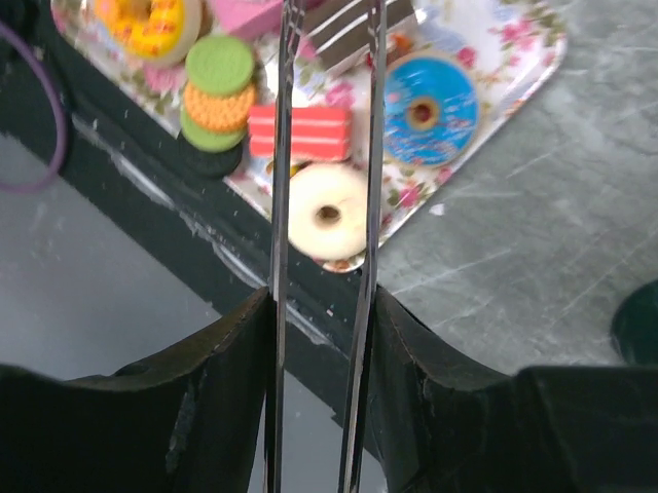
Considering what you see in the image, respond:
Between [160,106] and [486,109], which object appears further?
[160,106]

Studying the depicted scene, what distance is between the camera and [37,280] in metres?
0.393

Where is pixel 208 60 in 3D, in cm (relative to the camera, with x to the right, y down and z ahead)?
(-8.5, -12.3, 26.7)

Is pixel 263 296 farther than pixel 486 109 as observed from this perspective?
No

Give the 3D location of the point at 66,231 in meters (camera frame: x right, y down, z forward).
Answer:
(-0.247, -0.012, 0.366)

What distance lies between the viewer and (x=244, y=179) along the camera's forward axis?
30.5cm

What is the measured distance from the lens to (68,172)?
1.130 feet

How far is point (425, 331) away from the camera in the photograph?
10.0 centimetres

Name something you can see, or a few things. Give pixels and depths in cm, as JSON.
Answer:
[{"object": "white doughnut", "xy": [327, 211], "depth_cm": 28.0}, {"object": "brown striped cake slice", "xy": [350, 26], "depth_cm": 23.6}, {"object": "red cake slice", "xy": [300, 133], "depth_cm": 26.2}, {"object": "blue doughnut", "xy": [424, 108], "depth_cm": 23.6}]

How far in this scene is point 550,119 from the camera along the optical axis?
0.254m

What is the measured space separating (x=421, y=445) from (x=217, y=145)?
0.832ft

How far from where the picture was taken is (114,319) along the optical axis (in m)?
0.385

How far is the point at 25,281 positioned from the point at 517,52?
0.473 m

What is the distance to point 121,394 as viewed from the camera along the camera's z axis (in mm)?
47

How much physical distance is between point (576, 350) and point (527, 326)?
0.130 feet

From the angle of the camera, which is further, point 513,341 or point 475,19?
point 513,341

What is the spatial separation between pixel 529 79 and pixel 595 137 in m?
0.057

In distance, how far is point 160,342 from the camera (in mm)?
381
